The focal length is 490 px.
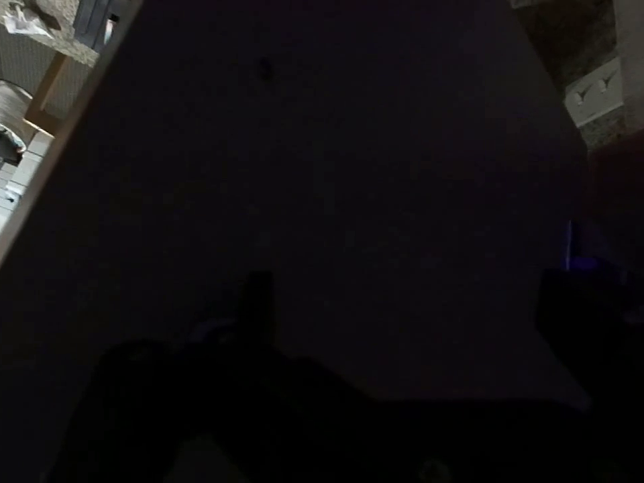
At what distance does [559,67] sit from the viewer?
1.021 meters

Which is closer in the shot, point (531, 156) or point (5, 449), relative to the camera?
point (5, 449)

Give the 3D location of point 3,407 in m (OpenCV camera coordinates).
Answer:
(-0.066, 0.035, 0.101)

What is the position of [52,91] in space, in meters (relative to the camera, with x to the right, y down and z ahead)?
(-0.879, -0.490, 1.597)

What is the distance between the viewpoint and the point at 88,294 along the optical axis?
4.64 inches

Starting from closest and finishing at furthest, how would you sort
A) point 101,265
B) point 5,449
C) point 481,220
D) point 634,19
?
point 5,449 → point 101,265 → point 481,220 → point 634,19

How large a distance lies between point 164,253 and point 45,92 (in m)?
1.761

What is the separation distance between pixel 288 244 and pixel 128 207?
58 mm

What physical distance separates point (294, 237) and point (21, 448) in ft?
0.324

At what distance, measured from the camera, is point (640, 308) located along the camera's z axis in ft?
1.484

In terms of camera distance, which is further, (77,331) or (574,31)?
(574,31)

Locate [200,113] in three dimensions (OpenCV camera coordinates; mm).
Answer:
(-37, -39, 150)

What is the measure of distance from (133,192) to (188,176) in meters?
0.019

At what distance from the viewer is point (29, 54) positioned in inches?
131.04

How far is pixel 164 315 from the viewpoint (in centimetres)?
13.2

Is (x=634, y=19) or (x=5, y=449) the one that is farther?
(x=634, y=19)

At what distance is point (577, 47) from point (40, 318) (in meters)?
1.123

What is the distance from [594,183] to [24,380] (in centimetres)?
49.8

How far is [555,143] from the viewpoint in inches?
16.85

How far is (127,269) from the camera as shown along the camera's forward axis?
12.6cm

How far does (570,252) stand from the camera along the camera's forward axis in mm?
423

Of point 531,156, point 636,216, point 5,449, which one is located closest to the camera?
point 5,449

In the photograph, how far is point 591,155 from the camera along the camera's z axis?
495 millimetres
